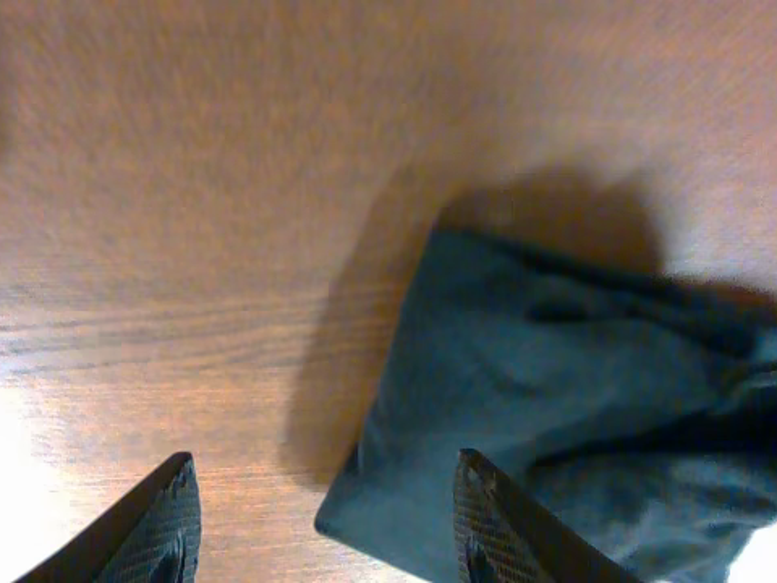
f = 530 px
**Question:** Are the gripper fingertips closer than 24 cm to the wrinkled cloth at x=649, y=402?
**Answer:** Yes.

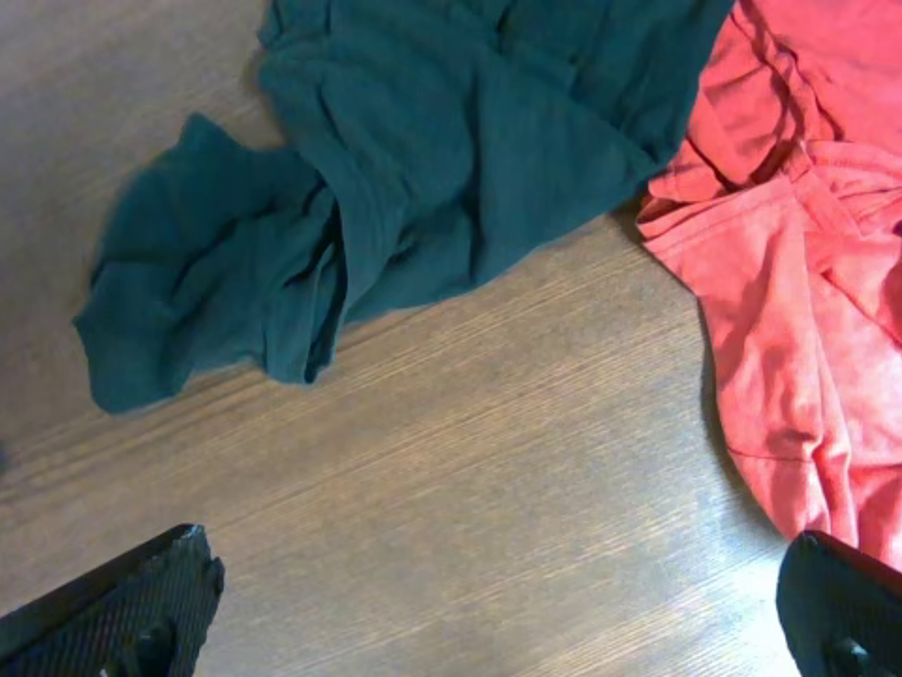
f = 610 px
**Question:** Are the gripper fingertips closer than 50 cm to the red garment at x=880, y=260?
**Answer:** Yes.

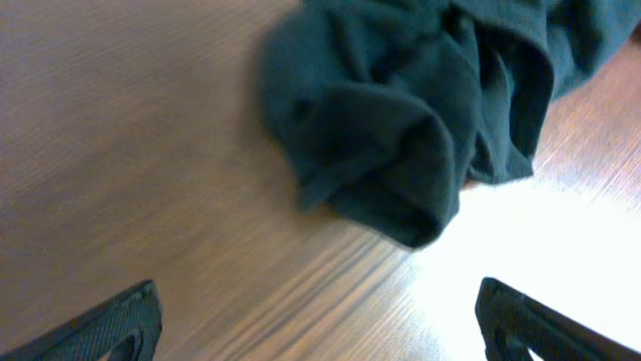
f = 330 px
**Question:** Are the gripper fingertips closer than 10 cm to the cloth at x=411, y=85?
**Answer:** No.

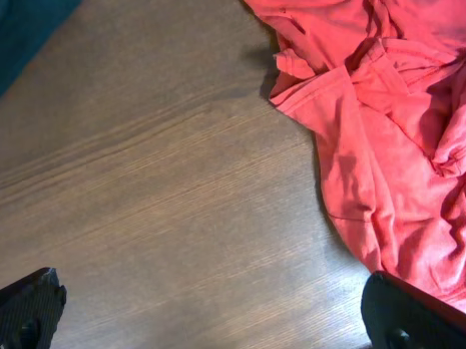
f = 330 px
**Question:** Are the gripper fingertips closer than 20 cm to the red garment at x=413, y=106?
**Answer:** No.

